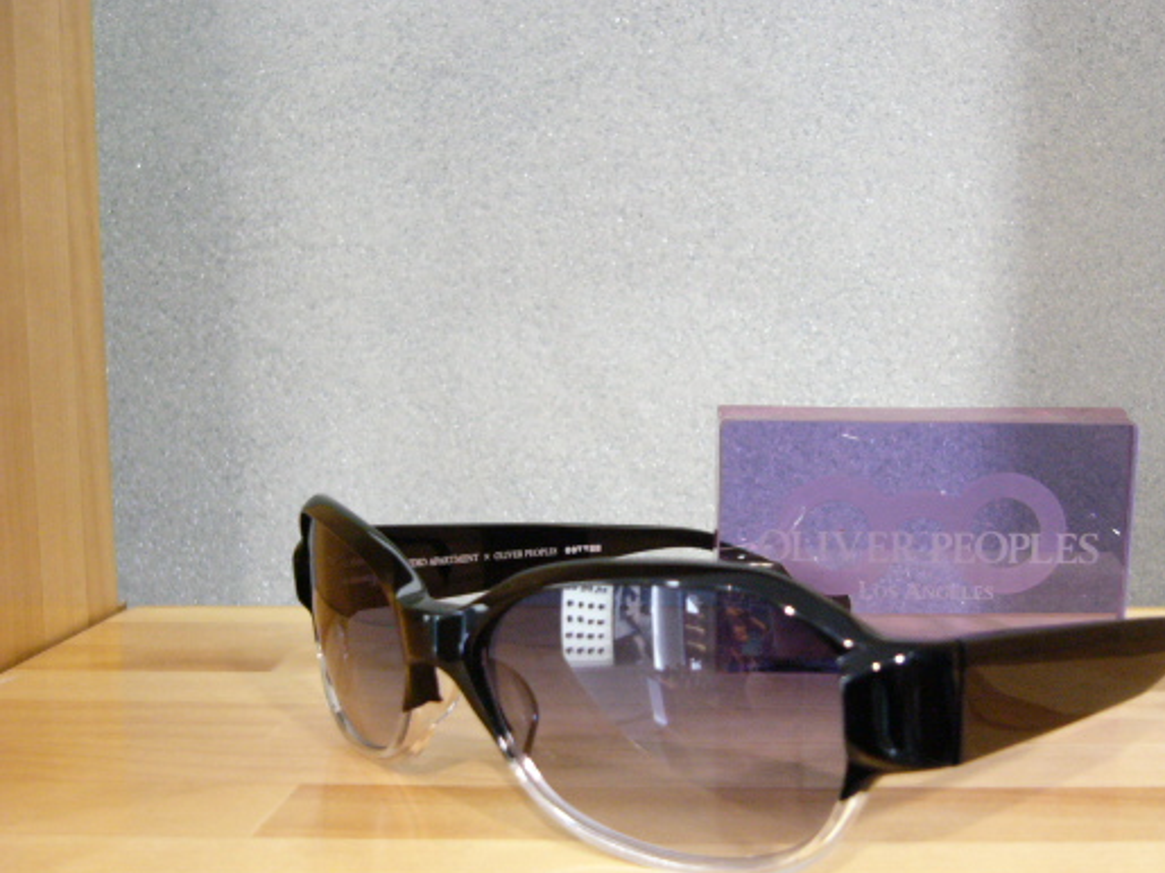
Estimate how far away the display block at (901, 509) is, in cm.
32.5
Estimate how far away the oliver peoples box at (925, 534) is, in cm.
32.5
